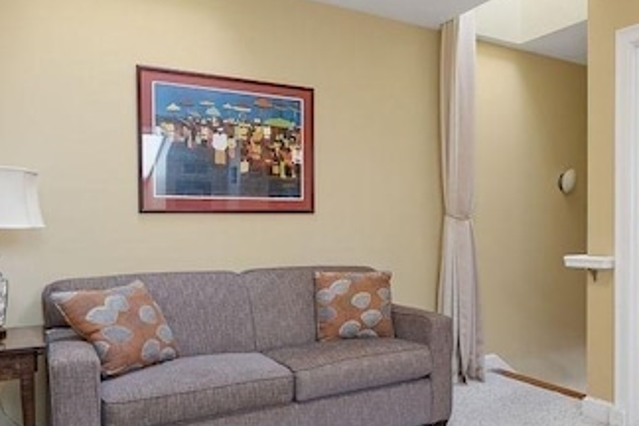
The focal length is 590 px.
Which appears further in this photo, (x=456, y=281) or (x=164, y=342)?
(x=456, y=281)

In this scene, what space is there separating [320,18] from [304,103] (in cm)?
56

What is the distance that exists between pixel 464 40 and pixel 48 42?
2.43 m

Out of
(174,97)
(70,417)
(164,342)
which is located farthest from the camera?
(174,97)

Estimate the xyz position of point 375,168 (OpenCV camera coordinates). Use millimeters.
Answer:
(391, -293, 3913)

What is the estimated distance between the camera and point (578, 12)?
3811mm

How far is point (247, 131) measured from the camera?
3.53m

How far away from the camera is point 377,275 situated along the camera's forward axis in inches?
131

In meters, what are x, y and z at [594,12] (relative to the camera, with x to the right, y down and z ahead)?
(1.54, -1.13, 3.10)

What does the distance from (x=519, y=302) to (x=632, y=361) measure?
1565mm

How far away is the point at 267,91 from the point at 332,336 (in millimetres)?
1474

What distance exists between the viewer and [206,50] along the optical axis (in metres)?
3.46

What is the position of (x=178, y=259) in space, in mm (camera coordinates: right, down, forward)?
(-727, 252, 3398)

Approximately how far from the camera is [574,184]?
4682mm

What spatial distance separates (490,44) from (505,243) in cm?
153

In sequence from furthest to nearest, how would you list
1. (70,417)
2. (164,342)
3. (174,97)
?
(174,97) > (164,342) > (70,417)

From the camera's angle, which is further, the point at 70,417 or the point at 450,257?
the point at 450,257

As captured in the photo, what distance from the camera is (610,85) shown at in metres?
3.00

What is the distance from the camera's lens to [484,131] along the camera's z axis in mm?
4318

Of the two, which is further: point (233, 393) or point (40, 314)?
point (40, 314)

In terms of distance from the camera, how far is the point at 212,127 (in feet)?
11.3

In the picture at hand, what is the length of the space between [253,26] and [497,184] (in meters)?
2.09

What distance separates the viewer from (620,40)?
292 cm
